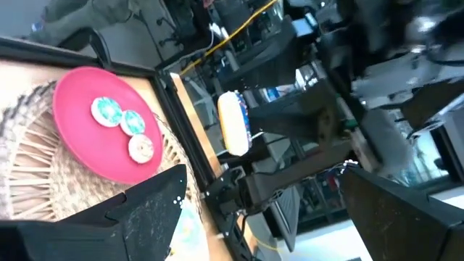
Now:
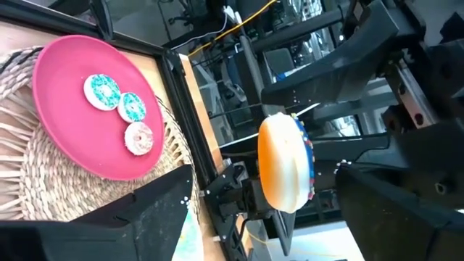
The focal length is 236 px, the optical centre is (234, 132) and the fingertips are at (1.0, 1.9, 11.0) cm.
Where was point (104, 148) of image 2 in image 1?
[111, 158]
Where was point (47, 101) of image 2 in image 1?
[64, 122]
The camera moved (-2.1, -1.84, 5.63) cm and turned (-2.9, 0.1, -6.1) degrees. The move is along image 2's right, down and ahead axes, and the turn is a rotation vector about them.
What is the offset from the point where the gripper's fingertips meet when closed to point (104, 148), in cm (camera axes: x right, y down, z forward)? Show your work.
Same point in image 1: (111, 158)
Lens distortion: small
Without the rotation = (111, 158) rotated by (2.9, -0.1, 6.1) degrees = (109, 133)
Disparity in y = 133 - 148 = -15 px
Pixels from centre = 133 - 132 = 1 px
Depth = (focal length * move down - pixels from centre * move ahead) / disparity = (236 * (-1.84) - 1 * 5.63) / (-15) = (-434.24 - 5.63) / (-15) = -439.87 / (-15) = 29.3 cm
Right of the camera ≈ -16.4 cm
Down from the camera ≈ 2.0 cm
Offset = (right, down, depth) - fingertips = (-16.4, 2.0, 29.3) - (1.0, 1.9, 11.0) = (-17.4, 0.1, 18.3) cm
Would the fingertips close on that exact spot? no
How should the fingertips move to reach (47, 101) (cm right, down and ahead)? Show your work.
Same point in image 1: (64, 122)
Lens distortion: small
Without the rotation = (64, 122) rotated by (2.9, -0.1, 6.1) degrees = (65, 92)
Disparity in x = 65 - 47 = 18 px
Pixels from centre = 65 - 234 = -169 px
Depth = (focal length * move right - pixels from centre * move ahead) / disparity = (236 * (-2.1) - (-169) * 5.63) / 18 = (-495.6 - (-951.47)) / 18 = 455.87 / 18 = 25.3 cm
Right of the camera ≈ -20.4 cm
Down from the camera ≈ -3.4 cm
Offset = (right, down, depth) - fingertips = (-20.4, -3.4, 25.3) - (1.0, 1.9, 11.0) = (-21.4, -5.3, 14.3) cm
Would the fingertips close on that exact spot? no
